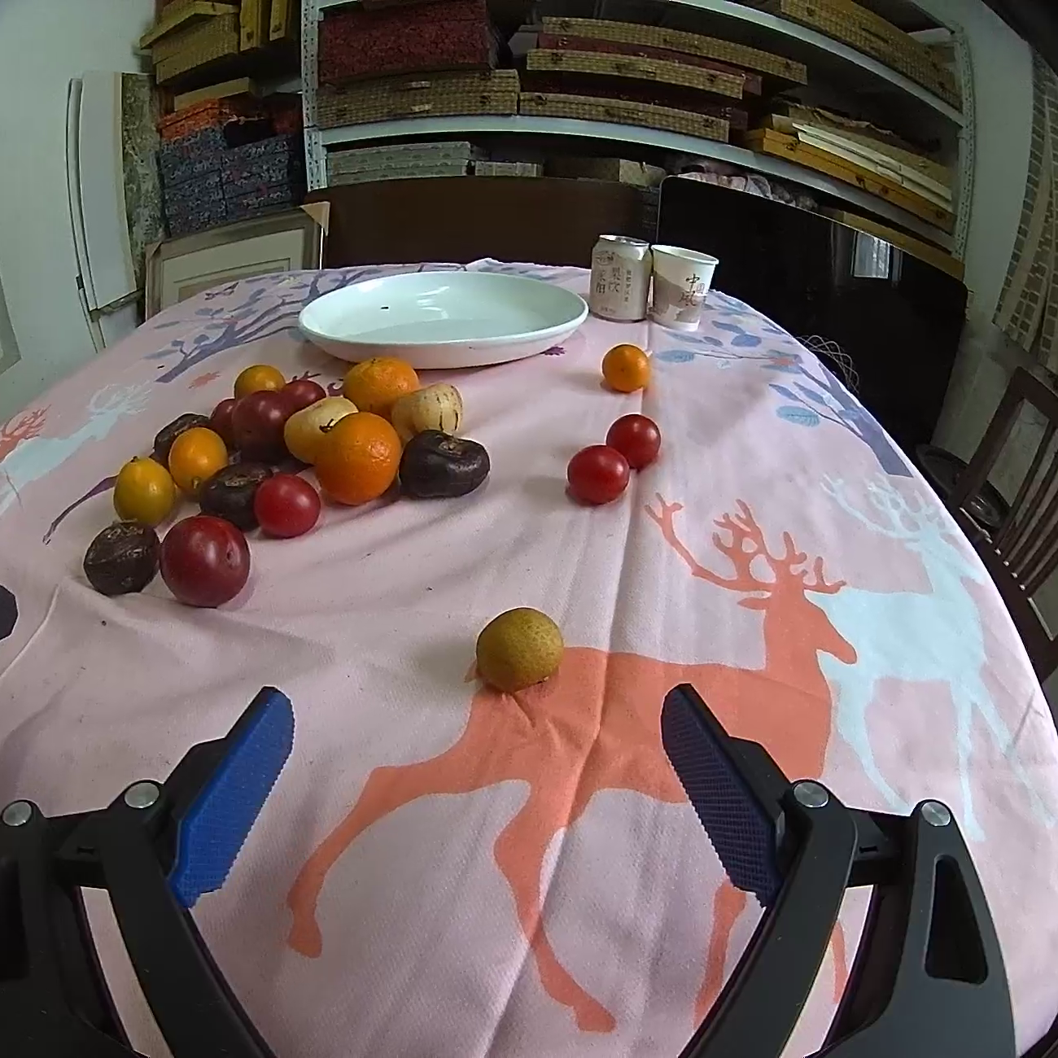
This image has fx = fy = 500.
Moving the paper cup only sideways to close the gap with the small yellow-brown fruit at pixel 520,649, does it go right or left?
left
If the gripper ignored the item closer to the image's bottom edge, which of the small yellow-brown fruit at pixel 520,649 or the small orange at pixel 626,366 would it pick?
the small orange
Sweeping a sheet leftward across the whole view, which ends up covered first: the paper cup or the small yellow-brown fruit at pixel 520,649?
the paper cup
